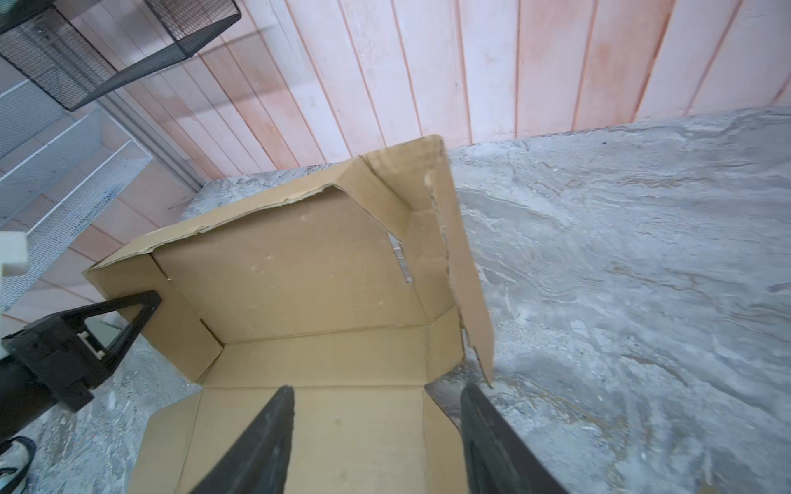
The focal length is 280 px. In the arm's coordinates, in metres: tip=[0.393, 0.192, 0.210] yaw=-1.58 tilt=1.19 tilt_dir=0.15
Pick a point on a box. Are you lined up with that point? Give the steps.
Box: at (317, 285)
Going straight down, the gripper lands at: (452, 449)
Offset right in the image ≈ -0.097 m
Offset up in the image ≈ 0.121 m
Image right, in the arm's axes = (cos(yaw), sin(yaw)) = (cos(-1.58), sin(-1.58)) = (-0.009, -1.000)
Image up, in the arm's axes = (-sin(yaw), cos(yaw)) = (1.000, -0.009)
Move = offset right × image right + offset up × image up = -0.097 × (-0.009, -1.000) + 0.121 × (1.000, -0.009) = (0.122, 0.096) m
New position = tip + move = (0.393, 0.192) + (0.122, 0.096) = (0.515, 0.288) m
Length of the move = √(0.122² + 0.096²) = 0.155 m
Lined up (within 0.02 m)? 0.155 ≥ 0.02, so no
